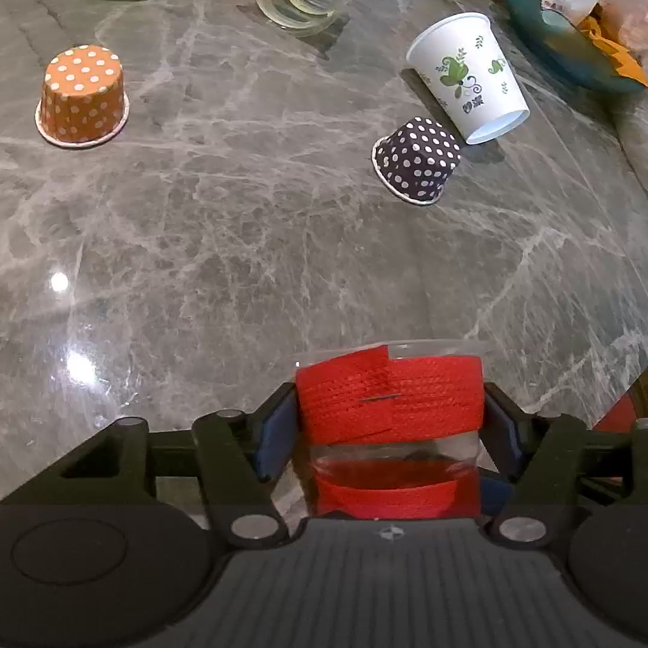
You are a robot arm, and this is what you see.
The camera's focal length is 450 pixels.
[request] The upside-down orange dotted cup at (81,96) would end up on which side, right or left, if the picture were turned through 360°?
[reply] Left
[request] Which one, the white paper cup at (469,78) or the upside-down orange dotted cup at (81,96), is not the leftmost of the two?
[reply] The white paper cup
